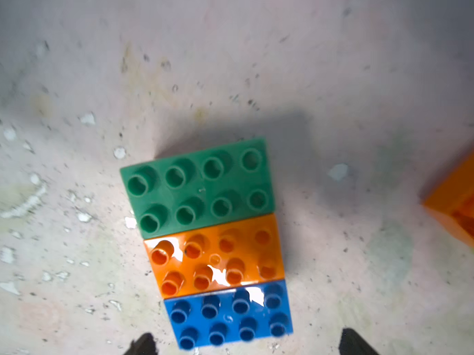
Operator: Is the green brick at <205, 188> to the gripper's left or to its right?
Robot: left
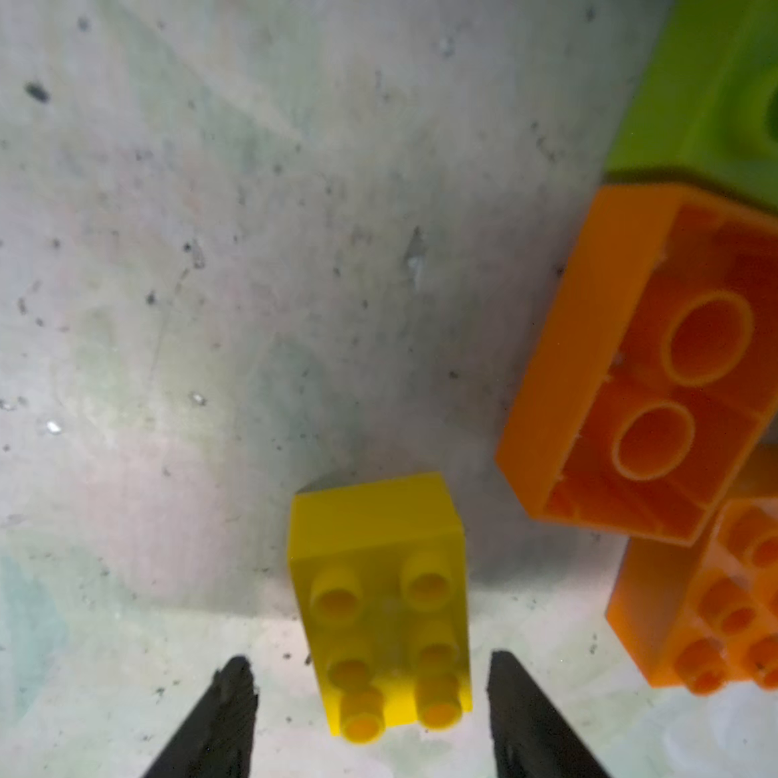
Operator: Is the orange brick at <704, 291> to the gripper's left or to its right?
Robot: right
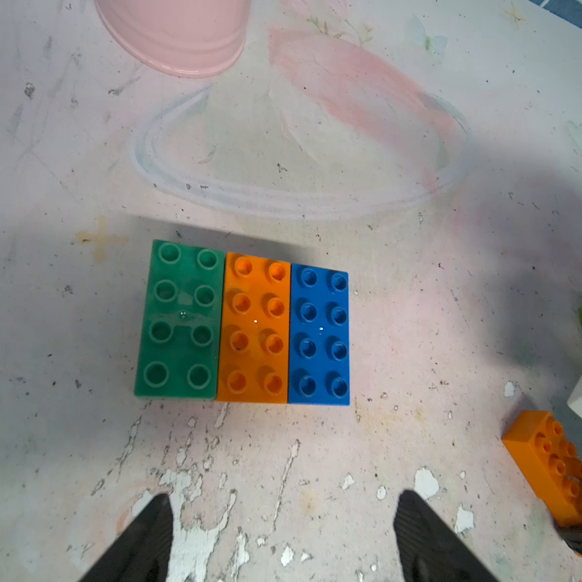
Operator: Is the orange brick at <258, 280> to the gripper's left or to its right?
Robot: left
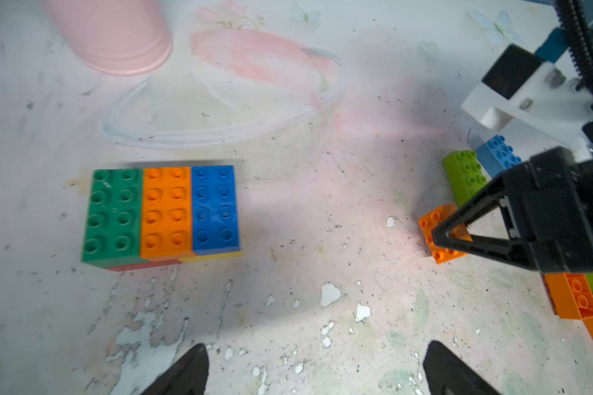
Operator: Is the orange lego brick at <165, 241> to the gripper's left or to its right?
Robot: left
